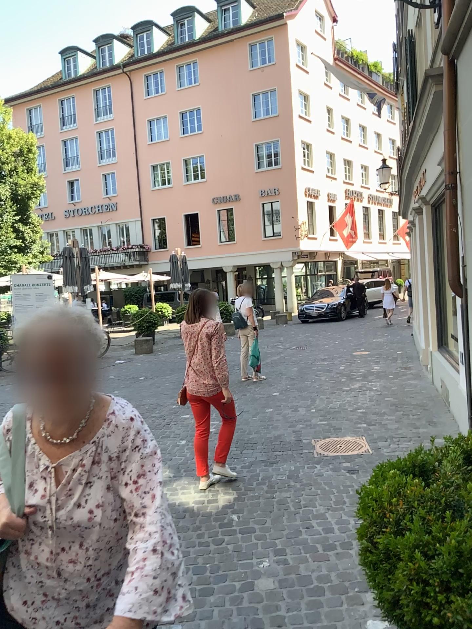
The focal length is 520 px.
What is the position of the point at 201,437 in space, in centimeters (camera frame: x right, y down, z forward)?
(-29, 102, 427)

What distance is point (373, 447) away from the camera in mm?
4676

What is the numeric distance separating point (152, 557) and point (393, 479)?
0.65 meters

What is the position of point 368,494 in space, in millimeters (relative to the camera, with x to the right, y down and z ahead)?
(344, 474, 1371)

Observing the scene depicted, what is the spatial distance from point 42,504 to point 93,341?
426mm

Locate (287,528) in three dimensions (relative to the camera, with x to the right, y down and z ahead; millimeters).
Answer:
(324, 1381, 3359)

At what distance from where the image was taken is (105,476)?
1305mm

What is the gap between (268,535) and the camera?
3.28 metres

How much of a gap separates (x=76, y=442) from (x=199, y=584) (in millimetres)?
1891

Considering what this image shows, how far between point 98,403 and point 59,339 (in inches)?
8.8

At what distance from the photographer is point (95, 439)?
132 cm

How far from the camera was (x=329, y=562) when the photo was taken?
290cm

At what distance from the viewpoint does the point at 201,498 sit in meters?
4.02

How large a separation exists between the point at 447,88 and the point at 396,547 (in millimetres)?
4209

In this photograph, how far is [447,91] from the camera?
436cm

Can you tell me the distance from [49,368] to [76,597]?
1.93ft

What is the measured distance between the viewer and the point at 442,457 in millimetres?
1468

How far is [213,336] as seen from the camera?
4164 millimetres
